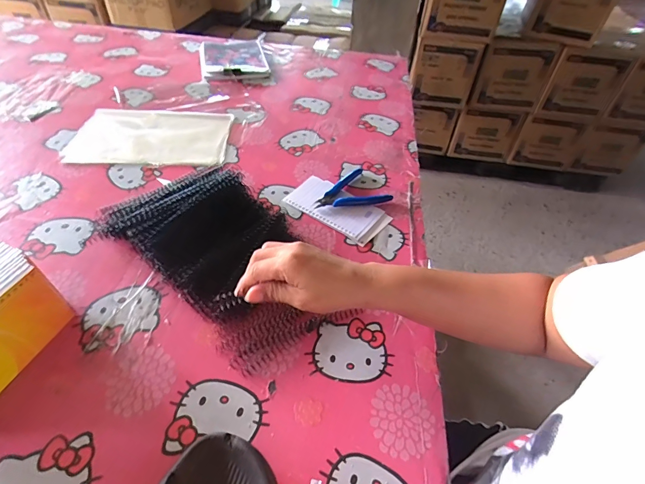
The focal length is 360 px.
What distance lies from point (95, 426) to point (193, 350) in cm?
10.2

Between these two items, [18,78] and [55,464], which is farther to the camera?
[18,78]

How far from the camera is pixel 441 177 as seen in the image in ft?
6.629

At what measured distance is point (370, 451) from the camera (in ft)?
1.082

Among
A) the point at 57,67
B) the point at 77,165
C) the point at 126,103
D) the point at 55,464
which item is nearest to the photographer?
the point at 55,464

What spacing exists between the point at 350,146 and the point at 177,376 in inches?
18.62

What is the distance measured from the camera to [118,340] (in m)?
0.384

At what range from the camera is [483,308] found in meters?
0.349

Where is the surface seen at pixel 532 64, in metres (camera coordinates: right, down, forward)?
(0.913, -0.774, 1.571)

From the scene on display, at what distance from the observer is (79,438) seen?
320 millimetres

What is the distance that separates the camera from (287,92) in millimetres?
828

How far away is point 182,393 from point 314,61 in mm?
861

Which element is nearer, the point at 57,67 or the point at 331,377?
the point at 331,377

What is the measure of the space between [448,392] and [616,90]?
156.2cm

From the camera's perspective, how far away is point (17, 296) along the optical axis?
0.339m

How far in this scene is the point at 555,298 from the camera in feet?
1.102

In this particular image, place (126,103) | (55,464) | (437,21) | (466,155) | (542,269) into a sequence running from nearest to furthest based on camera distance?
(55,464) < (126,103) < (437,21) < (542,269) < (466,155)

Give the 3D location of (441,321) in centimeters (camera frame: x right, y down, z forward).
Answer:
(11.7, 7.9, 35.7)

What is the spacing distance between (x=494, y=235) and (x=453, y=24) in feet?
3.060

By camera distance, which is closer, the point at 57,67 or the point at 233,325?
the point at 233,325

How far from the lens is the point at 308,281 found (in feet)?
1.069

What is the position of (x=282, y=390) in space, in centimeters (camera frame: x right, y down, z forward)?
(-4.0, 14.9, 36.2)

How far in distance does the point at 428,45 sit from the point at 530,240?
1.000 meters
